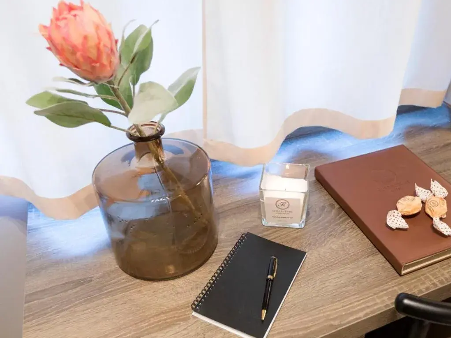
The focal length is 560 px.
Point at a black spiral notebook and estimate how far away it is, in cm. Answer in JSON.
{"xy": [248, 287], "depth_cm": 85.0}
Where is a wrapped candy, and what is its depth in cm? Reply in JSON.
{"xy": [435, 205], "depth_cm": 92.3}
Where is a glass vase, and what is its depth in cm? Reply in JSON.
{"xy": [157, 204], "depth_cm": 82.7}
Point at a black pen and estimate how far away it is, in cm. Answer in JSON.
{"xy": [269, 285], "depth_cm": 84.4}
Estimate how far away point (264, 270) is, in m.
0.874
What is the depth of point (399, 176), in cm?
101.8
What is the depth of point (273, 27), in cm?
90.1
